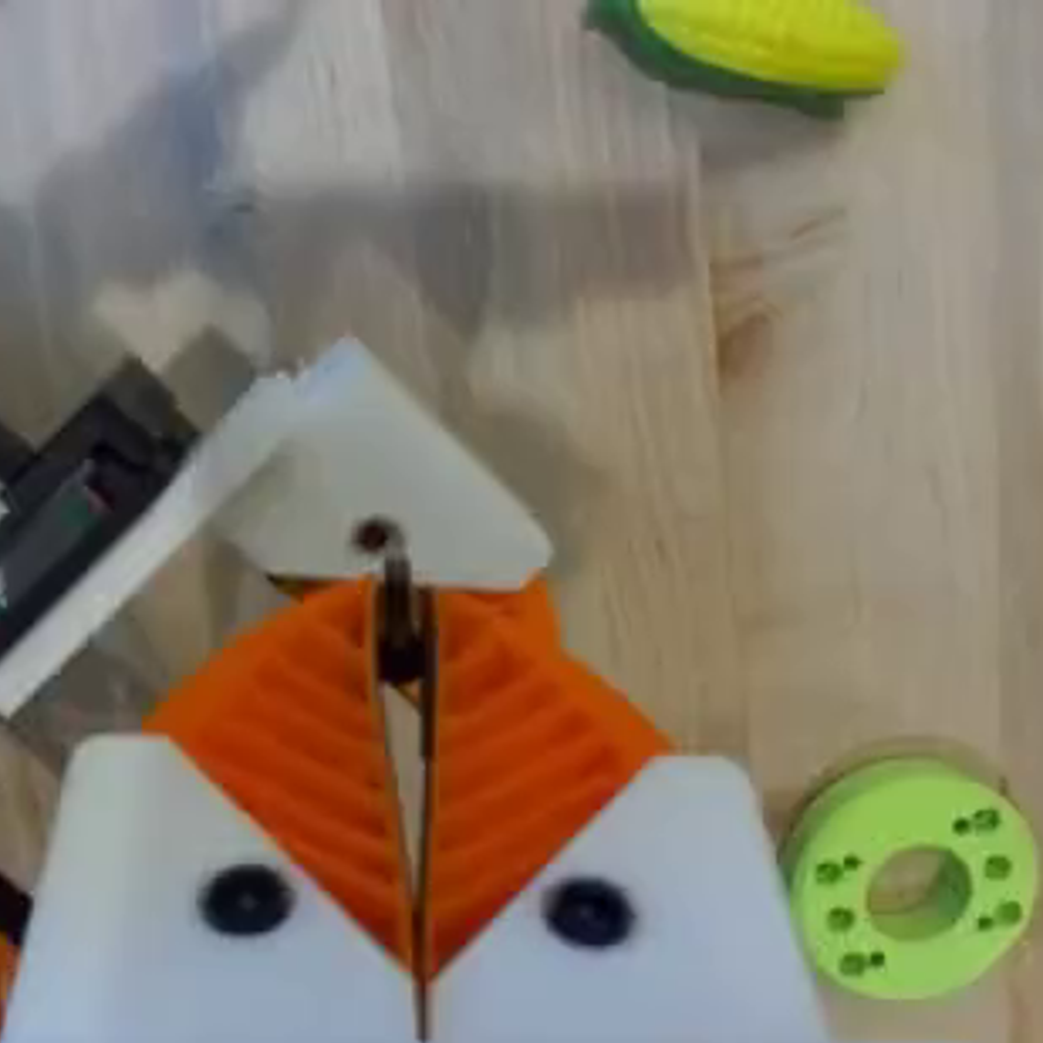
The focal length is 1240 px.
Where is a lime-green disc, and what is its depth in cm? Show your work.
Position in the image: (913, 950)
Opposite edges: (911, 757), (911, 997)
Apparent span = 997 - 757 = 240 px
True span ~ 8.8 cm
Depth = focal length * true span / apparent span = 1240 * 8.8 / 240 = 45.5 cm
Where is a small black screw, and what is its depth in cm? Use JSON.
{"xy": [244, 899], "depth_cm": 13.6}
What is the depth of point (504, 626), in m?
0.182
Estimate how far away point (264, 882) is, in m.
0.138
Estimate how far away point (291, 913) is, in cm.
13.4
